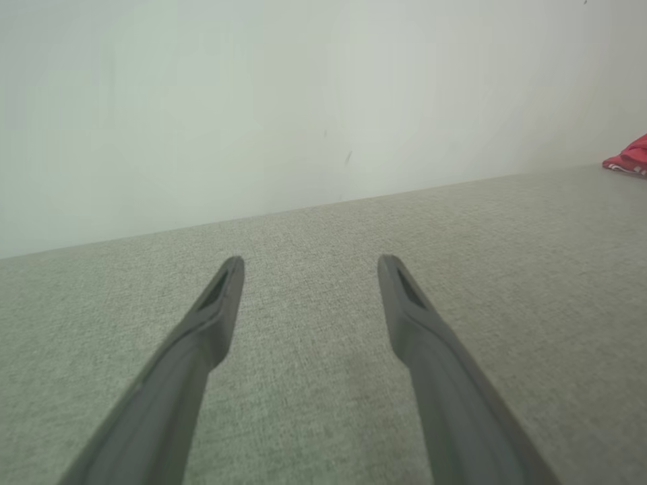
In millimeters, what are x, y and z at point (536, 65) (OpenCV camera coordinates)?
(322, -269, 504)

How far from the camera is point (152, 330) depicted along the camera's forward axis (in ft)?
0.482

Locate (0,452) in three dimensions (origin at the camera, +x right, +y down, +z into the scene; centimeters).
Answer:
(-11.0, 7.1, 9.6)

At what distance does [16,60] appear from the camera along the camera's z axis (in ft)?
0.983

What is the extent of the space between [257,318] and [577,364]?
0.440ft

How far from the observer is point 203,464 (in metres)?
0.095

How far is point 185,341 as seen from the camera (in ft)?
0.231

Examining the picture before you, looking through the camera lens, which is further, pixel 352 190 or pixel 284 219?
pixel 352 190

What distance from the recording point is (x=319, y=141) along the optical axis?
1.444 ft

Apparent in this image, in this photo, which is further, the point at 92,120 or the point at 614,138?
the point at 614,138

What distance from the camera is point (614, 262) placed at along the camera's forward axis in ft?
0.623

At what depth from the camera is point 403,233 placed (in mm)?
231

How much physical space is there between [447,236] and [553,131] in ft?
1.639

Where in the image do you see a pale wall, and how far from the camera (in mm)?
[144,100], 353 mm

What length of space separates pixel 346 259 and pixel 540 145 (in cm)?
54.5

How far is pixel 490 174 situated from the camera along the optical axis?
1.843 ft

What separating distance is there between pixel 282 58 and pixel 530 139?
1.422 ft

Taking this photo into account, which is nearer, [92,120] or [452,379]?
[452,379]
